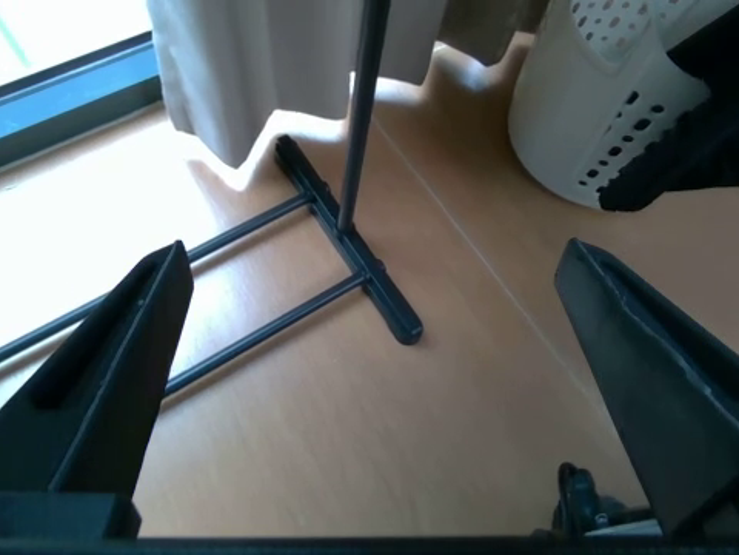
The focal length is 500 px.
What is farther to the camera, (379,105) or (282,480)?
(379,105)

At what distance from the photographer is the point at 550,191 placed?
2.957 ft

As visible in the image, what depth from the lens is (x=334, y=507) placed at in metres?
0.671

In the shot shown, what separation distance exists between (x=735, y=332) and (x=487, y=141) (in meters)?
0.508

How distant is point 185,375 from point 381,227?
38.1 centimetres

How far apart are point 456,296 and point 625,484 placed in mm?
351

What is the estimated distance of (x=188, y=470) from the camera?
667 mm

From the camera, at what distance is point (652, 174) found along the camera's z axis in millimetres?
616

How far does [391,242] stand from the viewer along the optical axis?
83.0cm

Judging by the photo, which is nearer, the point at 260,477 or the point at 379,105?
the point at 260,477

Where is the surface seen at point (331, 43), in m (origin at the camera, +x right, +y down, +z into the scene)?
(-0.055, -0.335, 0.721)

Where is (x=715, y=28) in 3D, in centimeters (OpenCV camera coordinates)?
(33.6, -24.3, 51.0)

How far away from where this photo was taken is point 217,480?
667 mm

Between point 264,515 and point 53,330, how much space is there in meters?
0.395

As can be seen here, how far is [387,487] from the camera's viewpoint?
27.12 inches

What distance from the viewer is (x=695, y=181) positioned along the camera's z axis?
602 millimetres

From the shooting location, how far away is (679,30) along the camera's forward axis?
0.555 metres

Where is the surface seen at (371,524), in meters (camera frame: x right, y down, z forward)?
(0.002, 0.327, 0.670)

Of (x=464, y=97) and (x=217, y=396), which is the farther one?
(x=464, y=97)

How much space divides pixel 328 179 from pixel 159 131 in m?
0.307

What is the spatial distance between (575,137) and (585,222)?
18.8 cm
